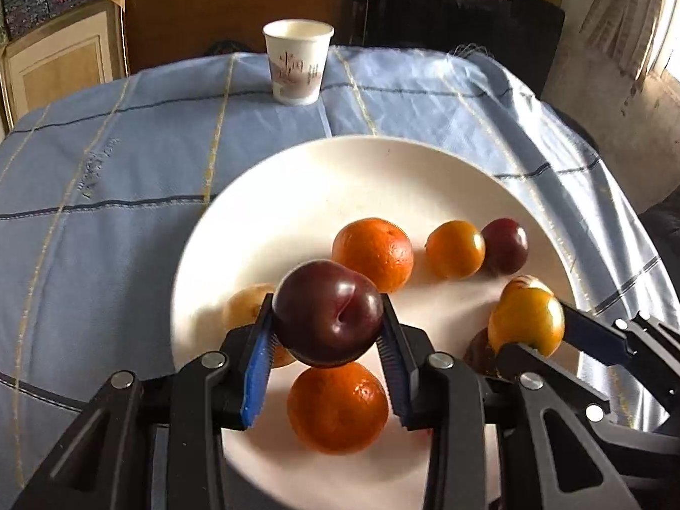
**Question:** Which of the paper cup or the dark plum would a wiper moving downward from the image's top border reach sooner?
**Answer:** the paper cup

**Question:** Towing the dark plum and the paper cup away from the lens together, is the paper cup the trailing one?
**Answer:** no

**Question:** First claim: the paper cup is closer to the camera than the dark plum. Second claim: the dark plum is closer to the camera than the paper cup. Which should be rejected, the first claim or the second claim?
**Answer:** the first claim

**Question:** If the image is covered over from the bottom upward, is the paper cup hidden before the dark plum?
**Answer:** no

